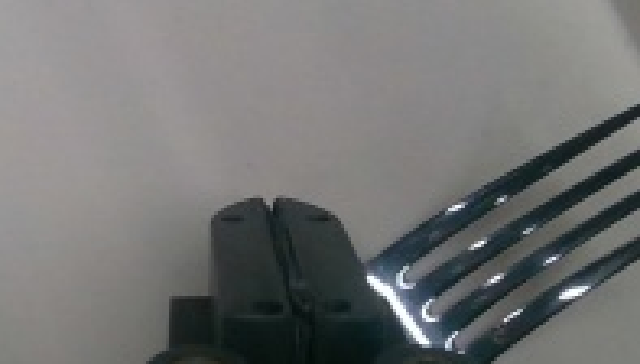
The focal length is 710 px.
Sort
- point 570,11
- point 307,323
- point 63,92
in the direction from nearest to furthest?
point 307,323, point 63,92, point 570,11

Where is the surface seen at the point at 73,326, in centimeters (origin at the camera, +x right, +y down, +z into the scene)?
(-3.9, 2.3, 10.5)

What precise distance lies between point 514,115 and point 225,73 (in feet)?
0.16

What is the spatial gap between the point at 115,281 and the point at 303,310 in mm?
43

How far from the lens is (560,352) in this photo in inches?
4.75

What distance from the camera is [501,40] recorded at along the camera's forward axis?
128mm

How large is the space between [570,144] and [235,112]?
56 mm

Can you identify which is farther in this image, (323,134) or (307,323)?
(323,134)

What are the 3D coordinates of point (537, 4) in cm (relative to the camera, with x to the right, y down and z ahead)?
(3.7, -3.0, 13.1)

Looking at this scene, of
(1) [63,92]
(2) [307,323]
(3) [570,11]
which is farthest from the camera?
(3) [570,11]

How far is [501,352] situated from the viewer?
118mm

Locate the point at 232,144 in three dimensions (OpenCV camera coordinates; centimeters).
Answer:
(-1.5, -0.6, 11.5)

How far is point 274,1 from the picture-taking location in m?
0.12

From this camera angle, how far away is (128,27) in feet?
0.38

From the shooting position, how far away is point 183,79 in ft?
0.38

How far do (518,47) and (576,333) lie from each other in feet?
0.16

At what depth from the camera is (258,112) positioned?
0.12 meters

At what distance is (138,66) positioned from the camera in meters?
0.11

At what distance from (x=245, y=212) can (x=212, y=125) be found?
0.02 meters

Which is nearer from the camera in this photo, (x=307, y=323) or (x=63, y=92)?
(x=307, y=323)

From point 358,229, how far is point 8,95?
0.200 ft

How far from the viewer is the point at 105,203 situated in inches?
4.31
